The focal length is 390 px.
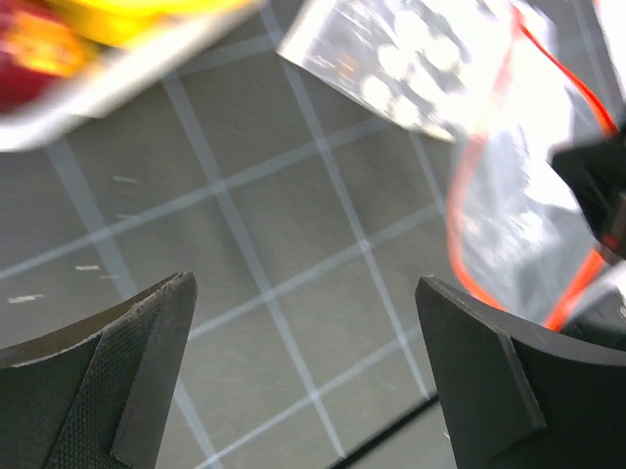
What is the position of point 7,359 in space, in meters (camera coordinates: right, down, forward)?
(-0.057, 0.023, 0.070)

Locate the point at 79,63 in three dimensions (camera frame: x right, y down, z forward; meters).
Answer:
(-0.123, -0.091, 0.199)

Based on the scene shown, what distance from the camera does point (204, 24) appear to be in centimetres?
24.2

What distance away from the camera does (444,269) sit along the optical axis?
0.42 m

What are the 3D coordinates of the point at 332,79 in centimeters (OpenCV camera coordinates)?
(1.8, -15.6, 38.1)

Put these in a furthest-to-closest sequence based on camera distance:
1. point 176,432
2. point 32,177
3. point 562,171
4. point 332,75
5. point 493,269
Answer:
point 493,269 → point 332,75 → point 176,432 → point 32,177 → point 562,171

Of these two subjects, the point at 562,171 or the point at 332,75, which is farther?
the point at 332,75

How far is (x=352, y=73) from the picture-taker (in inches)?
15.24

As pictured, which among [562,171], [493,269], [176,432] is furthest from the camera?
[493,269]

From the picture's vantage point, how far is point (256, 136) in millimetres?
357

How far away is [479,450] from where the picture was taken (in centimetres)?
9.7

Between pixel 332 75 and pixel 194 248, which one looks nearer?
pixel 194 248

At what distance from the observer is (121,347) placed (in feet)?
0.30

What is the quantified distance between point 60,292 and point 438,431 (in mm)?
393

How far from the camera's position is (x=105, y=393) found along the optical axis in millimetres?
85

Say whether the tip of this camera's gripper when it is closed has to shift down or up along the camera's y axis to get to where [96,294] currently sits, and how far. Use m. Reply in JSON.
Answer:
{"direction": "down", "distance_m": 0.029}

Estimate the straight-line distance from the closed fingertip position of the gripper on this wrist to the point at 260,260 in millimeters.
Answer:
211

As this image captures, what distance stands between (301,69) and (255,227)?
0.527 feet

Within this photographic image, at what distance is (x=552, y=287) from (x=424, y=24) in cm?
34.7

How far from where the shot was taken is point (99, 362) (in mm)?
82

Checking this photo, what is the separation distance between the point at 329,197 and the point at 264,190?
0.07m

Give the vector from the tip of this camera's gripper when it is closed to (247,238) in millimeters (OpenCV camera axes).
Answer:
(-57, -16, 203)

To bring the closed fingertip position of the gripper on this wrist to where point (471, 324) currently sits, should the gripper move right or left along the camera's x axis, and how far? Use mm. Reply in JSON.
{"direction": "right", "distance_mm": 45}

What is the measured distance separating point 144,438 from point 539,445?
97 millimetres

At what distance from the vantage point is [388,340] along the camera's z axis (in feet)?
1.30

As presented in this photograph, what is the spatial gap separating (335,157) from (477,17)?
0.24 meters

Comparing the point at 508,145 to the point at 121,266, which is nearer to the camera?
the point at 121,266
